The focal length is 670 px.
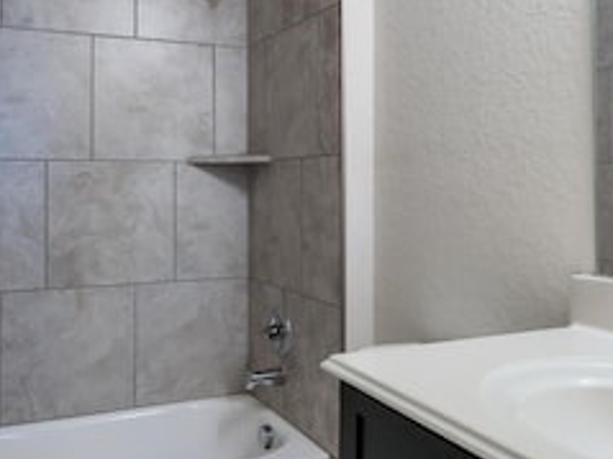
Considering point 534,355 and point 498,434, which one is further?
point 534,355

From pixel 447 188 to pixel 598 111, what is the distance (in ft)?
1.50

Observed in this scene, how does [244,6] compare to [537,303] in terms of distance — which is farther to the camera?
[244,6]

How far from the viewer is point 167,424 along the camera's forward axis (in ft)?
8.05

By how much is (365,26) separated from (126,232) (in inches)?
44.5

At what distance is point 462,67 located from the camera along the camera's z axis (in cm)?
152

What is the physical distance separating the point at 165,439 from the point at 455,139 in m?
1.55

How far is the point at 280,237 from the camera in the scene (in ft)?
7.47

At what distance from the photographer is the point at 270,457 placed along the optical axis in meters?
2.03

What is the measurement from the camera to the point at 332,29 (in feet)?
6.19

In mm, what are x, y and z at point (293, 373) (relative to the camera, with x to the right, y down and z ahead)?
(-38, 453, 2213)

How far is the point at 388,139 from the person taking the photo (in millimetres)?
1821

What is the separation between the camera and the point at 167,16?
2382 millimetres

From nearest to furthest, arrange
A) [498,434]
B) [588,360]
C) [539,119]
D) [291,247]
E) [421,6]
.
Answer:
1. [498,434]
2. [588,360]
3. [539,119]
4. [421,6]
5. [291,247]

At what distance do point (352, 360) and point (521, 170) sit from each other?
60 cm

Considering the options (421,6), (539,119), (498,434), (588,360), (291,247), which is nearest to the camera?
(498,434)

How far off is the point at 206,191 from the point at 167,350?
1.94ft

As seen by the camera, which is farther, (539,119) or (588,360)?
(539,119)

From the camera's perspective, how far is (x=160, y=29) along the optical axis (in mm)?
2375

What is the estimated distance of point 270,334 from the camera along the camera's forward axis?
2.28 metres

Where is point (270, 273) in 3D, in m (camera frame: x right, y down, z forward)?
(-0.12, 0.14, 2.37)

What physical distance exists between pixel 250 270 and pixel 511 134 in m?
1.38

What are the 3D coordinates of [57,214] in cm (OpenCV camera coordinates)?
(-84, -6, 230)
